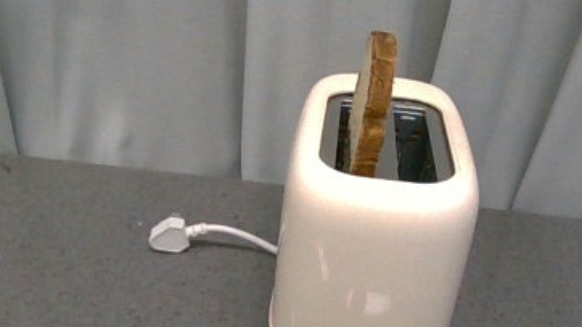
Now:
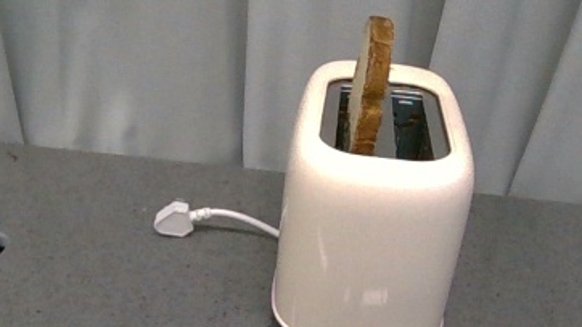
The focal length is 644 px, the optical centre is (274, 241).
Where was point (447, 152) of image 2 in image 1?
[451, 172]
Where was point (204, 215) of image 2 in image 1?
[201, 230]
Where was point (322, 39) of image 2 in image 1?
[322, 49]
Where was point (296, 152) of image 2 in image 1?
[295, 171]
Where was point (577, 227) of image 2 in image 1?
out of view
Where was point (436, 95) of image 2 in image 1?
[439, 111]
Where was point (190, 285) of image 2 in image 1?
[185, 304]
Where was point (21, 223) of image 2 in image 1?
[13, 237]
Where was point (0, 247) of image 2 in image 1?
out of view
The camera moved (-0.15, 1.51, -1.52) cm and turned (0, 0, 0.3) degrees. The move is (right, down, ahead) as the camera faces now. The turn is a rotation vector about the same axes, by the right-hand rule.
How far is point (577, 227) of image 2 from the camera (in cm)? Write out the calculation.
In image 1: out of view, so can't triangulate
Depth ≈ 69.0 cm
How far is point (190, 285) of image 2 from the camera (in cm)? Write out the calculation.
In image 1: (185, 304)
Lens distortion: small
Without the rotation = (185, 304) rotated by (0, 0, -0.3) degrees = (185, 304)
Shift in y = 304 - 285 = 19 px
Pixels from centre = 304 - 241 = 63 px
Depth = (focal length × move down - pixels from centre × move ahead) / shift = (644 × 1.51 - 63 × (-1.52)) / 19 = (972.44 - (-95.76)) / 19 = 1068.2 / 19 = 56.2 cm
